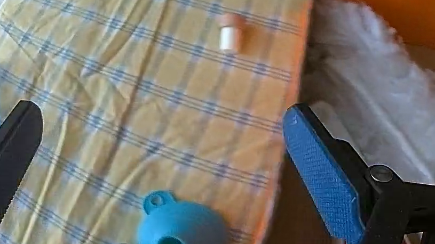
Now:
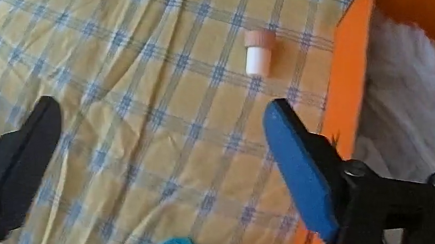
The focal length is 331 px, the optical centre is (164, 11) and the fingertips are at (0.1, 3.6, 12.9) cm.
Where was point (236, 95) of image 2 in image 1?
[212, 68]
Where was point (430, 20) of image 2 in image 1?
[381, 1]
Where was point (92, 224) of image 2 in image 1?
[85, 179]
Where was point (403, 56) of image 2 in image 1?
[351, 28]
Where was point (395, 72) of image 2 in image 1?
[344, 41]
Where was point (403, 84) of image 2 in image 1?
[353, 52]
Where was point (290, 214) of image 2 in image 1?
[260, 172]
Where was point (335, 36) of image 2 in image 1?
[301, 22]
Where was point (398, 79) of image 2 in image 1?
[348, 48]
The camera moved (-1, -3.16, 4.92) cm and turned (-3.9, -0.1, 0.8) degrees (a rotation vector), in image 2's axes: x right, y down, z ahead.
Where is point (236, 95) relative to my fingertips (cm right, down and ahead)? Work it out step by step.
Same point in image 1: (212, 68)
Lens distortion: small
With the camera's turn undone = (212, 68) rotated by (3.9, 0.1, -0.8) degrees = (213, 44)
Disparity in y = 44 − 95 = -51 px
Pixels from centre = 44 − 11 = 33 px
Depth = (focal length × move down − pixels from centre × move ahead) ÷ disparity = (331 × (-3.16) − 33 × 4.92) ÷ (-51) = (-1045.96 − 162.36) ÷ (-51) = -1208.32 ÷ (-51) = 23.7 cm
Right of the camera ≈ 5.3 cm
Down from the camera ≈ 6.2 cm
Offset = (right, down, depth) − fingertips = (5.3, 6.2, 23.7) − (0.1, 3.6, 12.9) = (5.2, 2.6, 10.8) cm
Between the fingers? no
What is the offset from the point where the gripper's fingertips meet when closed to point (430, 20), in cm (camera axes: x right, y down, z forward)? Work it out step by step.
Same point in image 1: (381, 1)
Lens distortion: too large to triangulate
Depth by eye ≈ 17.8 cm
Right of the camera ≈ 18.9 cm
Down from the camera ≈ 0.6 cm
Offset = (right, down, depth) − fingertips = (18.9, 0.6, 17.8) − (0.1, 3.6, 12.9) = (18.8, -3.0, 4.9) cm
Between the fingers? no
